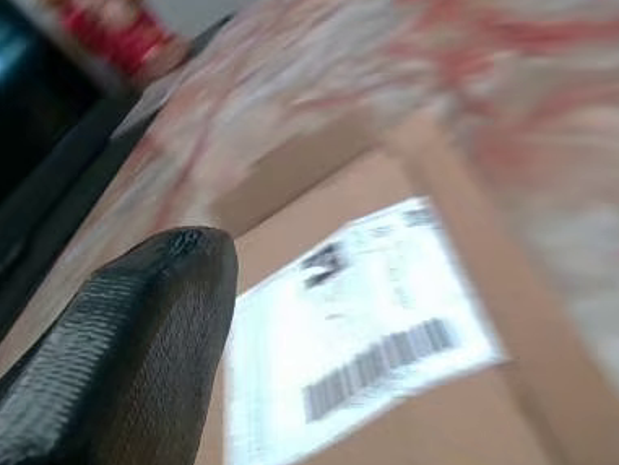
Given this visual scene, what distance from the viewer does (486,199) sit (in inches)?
9.48

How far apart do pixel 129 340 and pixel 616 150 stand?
196mm

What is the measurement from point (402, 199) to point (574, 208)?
8.5 cm

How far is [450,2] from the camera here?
1.390ft

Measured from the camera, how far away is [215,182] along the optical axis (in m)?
0.466

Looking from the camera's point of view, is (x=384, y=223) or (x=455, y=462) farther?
(x=384, y=223)

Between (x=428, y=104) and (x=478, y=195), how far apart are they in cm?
10.1

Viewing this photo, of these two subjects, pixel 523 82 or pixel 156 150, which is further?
pixel 156 150

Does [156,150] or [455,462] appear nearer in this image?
[455,462]

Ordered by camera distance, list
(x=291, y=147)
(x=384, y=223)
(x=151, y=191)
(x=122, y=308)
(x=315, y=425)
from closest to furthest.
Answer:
(x=122, y=308), (x=315, y=425), (x=384, y=223), (x=291, y=147), (x=151, y=191)

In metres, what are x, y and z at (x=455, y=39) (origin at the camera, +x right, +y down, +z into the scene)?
(0.086, -0.113, 0.372)

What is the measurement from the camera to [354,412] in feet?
0.662

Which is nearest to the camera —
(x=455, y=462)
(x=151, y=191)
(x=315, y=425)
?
(x=455, y=462)

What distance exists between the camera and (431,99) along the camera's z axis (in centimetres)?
33.5

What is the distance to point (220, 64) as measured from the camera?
2.502 ft

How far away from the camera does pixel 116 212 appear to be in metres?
0.581

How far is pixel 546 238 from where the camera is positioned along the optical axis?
206mm

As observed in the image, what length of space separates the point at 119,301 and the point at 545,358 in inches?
5.22

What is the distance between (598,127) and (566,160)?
0.018 metres

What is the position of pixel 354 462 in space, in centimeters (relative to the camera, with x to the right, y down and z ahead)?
(1.3, 6.5, 18.8)

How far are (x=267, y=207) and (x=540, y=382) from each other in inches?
8.33

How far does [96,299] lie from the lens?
0.074 metres

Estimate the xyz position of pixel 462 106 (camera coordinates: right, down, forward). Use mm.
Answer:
(74, -61, 307)
